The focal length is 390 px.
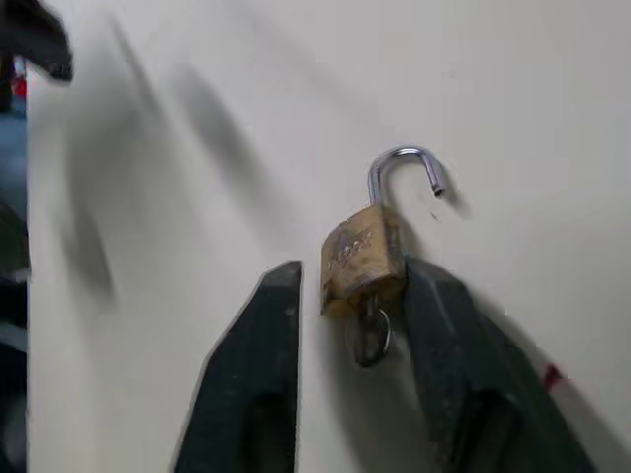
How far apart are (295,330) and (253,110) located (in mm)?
116

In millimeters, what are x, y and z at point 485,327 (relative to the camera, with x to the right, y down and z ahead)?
(31, 16, 68)

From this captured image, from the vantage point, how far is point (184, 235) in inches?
5.98

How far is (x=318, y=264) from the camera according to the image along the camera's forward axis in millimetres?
119

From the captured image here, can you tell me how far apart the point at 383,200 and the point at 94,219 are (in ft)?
0.473

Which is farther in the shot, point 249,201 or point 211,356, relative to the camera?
point 249,201

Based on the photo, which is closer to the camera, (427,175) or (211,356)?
(211,356)

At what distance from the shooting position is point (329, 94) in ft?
0.470

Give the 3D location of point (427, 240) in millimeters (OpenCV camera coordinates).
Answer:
(32, 1, 107)

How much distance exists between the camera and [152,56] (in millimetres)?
223

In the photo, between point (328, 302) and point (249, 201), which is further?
point (249, 201)

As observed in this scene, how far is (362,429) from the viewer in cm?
9.3

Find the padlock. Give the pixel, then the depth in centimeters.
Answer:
(362, 258), 9.3 centimeters

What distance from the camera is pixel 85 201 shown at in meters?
0.197

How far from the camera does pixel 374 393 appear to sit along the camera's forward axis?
0.096 meters

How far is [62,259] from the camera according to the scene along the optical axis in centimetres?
18.6

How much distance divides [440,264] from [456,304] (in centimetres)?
3.2

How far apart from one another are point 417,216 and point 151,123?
0.151 meters
